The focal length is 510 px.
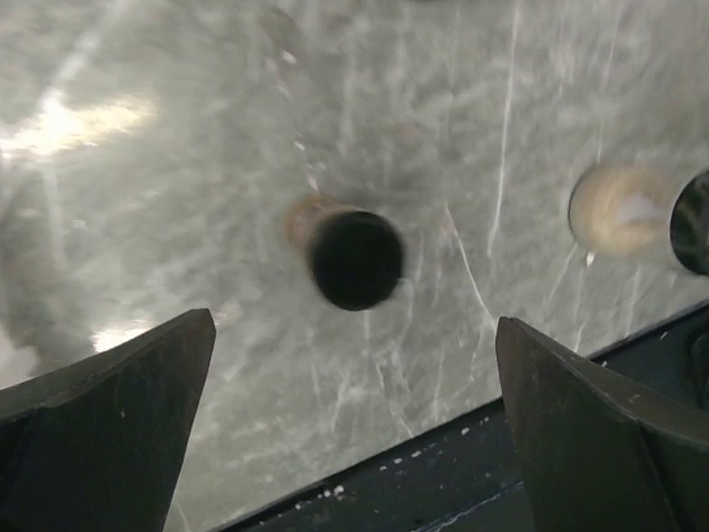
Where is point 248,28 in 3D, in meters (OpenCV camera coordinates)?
(-0.057, -0.127, 0.276)

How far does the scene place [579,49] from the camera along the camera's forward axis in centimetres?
32.8

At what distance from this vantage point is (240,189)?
0.290m

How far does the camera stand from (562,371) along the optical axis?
98 mm

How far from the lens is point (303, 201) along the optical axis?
11.85 inches

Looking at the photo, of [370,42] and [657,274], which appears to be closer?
[370,42]

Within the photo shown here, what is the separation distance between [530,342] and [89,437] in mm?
91

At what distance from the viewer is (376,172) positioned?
1.013ft

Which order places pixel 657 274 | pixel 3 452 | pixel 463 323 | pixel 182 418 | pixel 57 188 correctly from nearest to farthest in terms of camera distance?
pixel 3 452 < pixel 182 418 < pixel 57 188 < pixel 463 323 < pixel 657 274

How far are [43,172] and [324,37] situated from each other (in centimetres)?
16.4

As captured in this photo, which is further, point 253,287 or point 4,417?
point 253,287

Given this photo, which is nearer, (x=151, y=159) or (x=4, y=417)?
(x=4, y=417)

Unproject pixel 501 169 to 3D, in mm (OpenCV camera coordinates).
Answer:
(95, -63, 330)

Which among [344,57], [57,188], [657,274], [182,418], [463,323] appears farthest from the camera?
[657,274]

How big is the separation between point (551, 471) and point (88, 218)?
257mm

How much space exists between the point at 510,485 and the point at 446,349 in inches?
4.96

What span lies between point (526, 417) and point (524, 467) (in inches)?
0.49

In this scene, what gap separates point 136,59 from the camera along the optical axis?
26.5 centimetres

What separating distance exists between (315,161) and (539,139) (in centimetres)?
15.0

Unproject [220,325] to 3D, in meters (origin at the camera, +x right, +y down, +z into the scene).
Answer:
(-0.078, 0.035, 0.303)

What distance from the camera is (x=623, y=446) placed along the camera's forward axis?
2.84 inches

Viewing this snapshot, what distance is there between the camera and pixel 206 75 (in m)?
0.275

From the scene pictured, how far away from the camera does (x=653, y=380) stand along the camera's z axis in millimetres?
398
